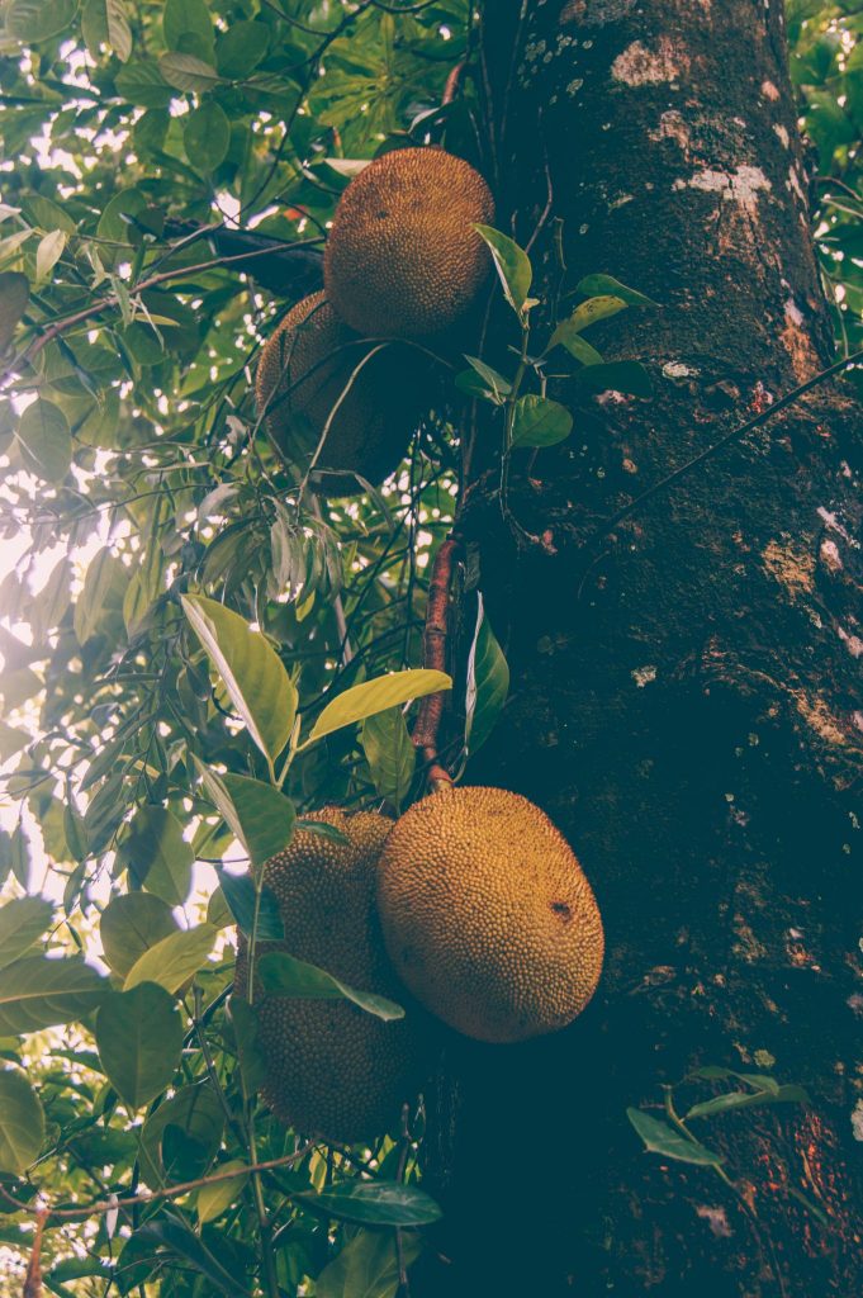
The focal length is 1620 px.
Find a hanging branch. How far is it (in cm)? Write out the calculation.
Position in the image: (436, 663)
Endpoints: (428, 786), (449, 536)
Apparent span = √((449 − 428)² + (786 − 536)²) = 251 px
True span ≈ 28.8 cm
Depth = focal length × true span ÷ apparent span = 1620 × 28.8 ÷ 251 = 185.9 cm
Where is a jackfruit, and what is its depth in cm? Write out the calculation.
Position in the image: (333, 1036)
Endpoints: (326, 808), (341, 1140)
Apparent span = √((341 − 326)² + (1140 − 808)²) = 332 px
True span ≈ 33.7 cm
Depth = focal length × true span ÷ apparent span = 1620 × 33.7 ÷ 332 = 164.4 cm
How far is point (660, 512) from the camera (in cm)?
172.8
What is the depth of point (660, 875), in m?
1.564
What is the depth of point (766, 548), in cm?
169.9
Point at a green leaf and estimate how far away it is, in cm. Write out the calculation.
Position in the image: (247, 671)
Endpoints: (200, 595), (287, 740)
Apparent span = √((287 − 200)² + (740 − 595)²) = 169 px
True span ≈ 15.0 cm
Depth = focal length × true span ÷ apparent span = 1620 × 15.0 ÷ 169 = 143.8 cm
